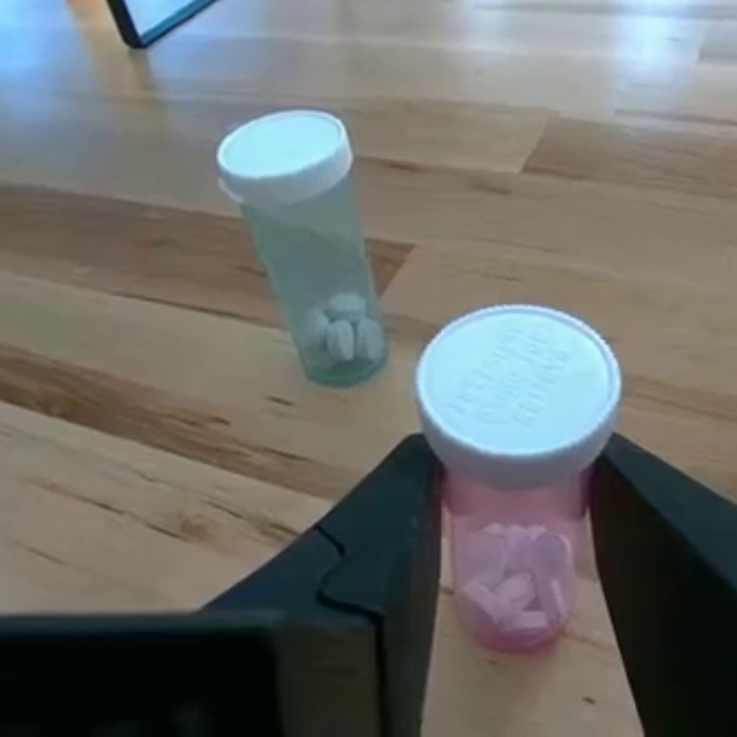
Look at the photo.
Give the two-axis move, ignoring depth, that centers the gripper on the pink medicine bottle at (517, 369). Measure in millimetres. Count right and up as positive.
(-3, 19)
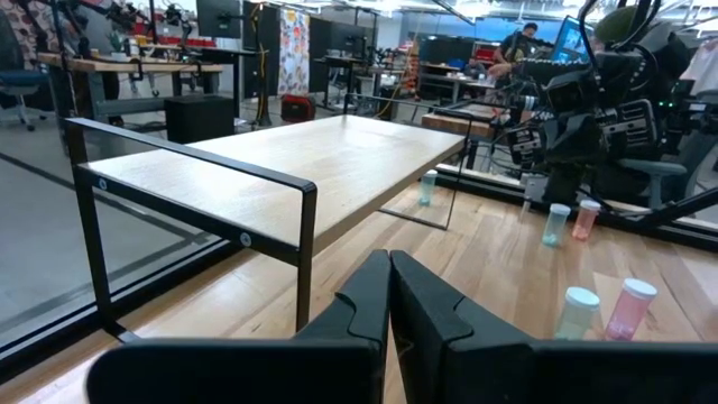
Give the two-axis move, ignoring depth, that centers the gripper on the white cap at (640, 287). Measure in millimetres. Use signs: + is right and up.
(251, -133)
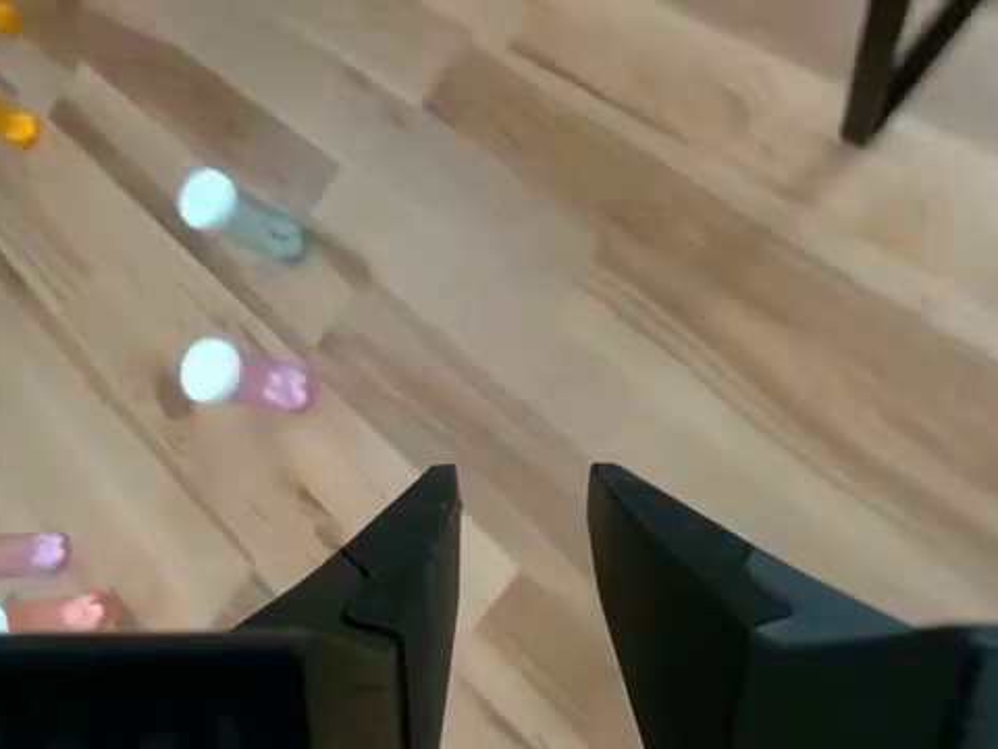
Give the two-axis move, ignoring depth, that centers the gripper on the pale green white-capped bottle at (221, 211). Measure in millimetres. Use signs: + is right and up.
(-116, 20)
